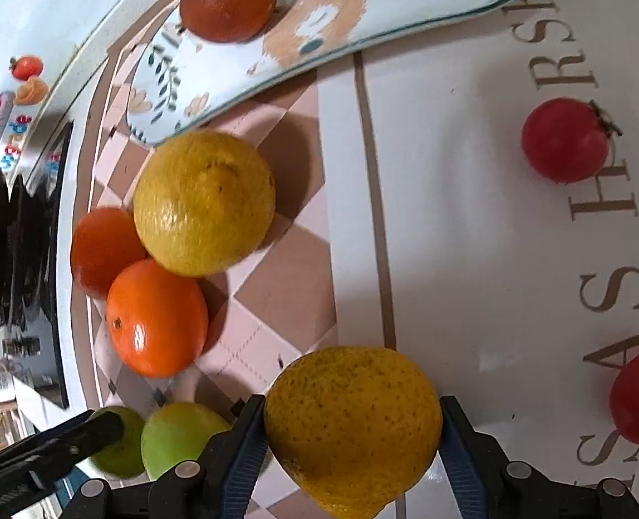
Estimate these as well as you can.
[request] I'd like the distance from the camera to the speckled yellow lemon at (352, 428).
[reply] 7.7 centimeters.
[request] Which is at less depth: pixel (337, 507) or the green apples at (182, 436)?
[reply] Pixel (337, 507).
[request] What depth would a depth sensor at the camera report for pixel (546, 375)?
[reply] Its depth is about 9.6 centimeters.
